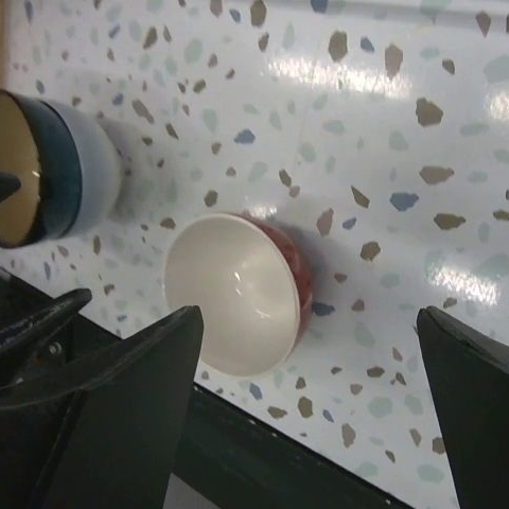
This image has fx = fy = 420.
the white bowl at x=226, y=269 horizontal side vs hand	left
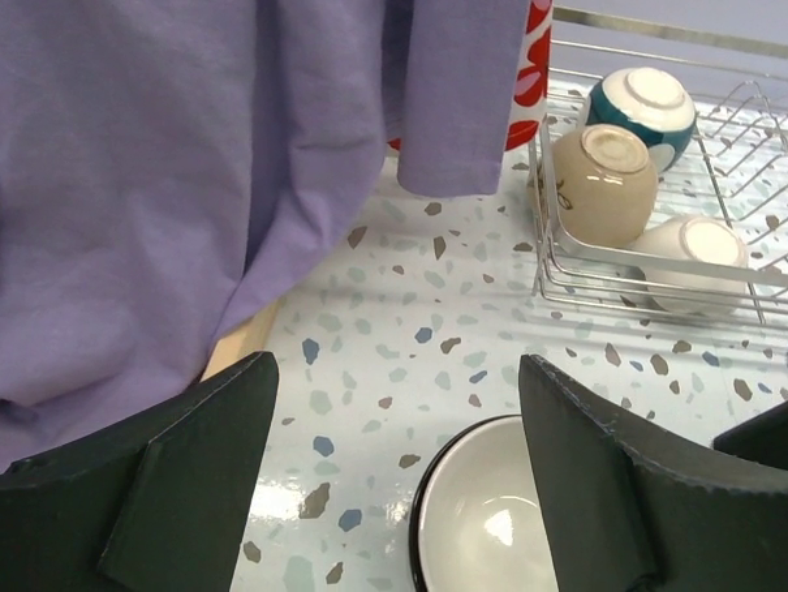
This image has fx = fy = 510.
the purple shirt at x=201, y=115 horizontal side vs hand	left
